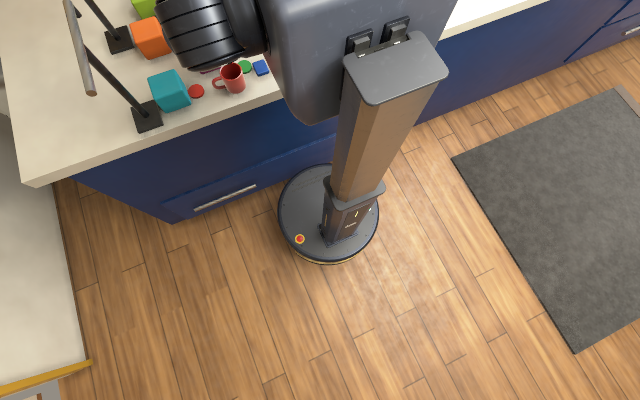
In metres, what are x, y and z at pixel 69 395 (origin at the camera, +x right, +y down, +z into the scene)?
(-1.262, 0.985, 1.481)

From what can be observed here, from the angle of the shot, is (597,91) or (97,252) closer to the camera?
(97,252)

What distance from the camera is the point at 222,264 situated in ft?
5.522

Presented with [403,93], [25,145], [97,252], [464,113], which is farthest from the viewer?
[464,113]

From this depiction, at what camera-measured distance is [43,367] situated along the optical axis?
4.259 feet

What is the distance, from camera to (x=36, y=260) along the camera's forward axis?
148.6 cm

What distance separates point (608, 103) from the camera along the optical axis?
202.4 centimetres

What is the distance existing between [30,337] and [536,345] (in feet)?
8.090

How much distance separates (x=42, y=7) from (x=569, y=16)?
2334 millimetres

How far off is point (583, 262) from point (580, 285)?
138mm

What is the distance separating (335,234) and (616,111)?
223.7 centimetres

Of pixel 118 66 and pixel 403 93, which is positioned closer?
pixel 403 93

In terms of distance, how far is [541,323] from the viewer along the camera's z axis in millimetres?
1617

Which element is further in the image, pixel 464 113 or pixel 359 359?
pixel 464 113

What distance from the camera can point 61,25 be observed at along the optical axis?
105.2cm

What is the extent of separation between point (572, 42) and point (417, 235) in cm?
153.9

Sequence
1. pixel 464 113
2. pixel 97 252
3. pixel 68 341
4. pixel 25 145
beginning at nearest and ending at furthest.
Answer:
pixel 25 145
pixel 68 341
pixel 97 252
pixel 464 113

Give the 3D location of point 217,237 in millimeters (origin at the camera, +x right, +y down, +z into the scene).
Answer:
(-602, 220, 1728)

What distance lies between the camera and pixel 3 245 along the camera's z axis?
4.431ft

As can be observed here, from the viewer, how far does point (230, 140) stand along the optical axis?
4.004 feet

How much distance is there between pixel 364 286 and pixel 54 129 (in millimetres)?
1493

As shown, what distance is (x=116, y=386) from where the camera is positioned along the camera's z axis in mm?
1496

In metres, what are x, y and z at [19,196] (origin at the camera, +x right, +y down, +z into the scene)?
(-1.579, -0.018, 1.545)
